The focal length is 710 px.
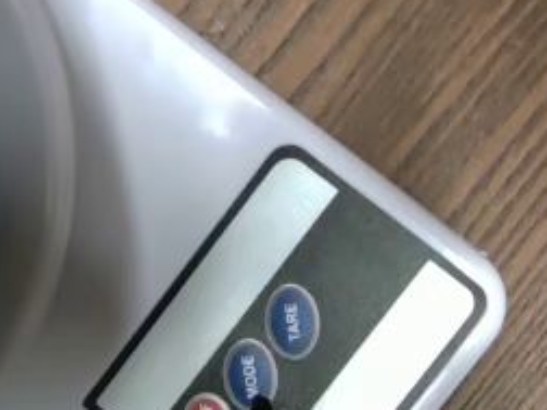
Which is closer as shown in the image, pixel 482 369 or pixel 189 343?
pixel 189 343

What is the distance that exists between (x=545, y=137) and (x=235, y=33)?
0.243 ft

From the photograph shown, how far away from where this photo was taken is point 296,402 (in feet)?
0.481

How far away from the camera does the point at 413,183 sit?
0.161 m

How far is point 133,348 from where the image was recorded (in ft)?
0.467

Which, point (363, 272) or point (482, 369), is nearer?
point (363, 272)

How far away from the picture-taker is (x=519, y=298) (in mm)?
163

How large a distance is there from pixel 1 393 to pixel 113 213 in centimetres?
4.4

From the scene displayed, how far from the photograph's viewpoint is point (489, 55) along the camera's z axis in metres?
0.159

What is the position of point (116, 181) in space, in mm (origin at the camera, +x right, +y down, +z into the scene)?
(-31, -5, 139)

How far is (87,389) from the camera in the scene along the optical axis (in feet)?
0.467

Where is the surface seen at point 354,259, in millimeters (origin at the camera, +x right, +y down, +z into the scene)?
(16, 11, 143)

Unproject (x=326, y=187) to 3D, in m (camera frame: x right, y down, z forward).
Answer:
(0.010, -0.003, 0.141)

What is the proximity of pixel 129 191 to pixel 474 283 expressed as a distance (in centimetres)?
7.3

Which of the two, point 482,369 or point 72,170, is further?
point 482,369

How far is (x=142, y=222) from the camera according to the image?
0.458 feet

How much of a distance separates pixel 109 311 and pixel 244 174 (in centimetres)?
3.8

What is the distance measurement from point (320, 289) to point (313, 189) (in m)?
0.020

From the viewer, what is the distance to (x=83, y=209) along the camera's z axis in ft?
0.456

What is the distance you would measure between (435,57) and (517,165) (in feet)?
0.102

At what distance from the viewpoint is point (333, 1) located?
15.9 cm
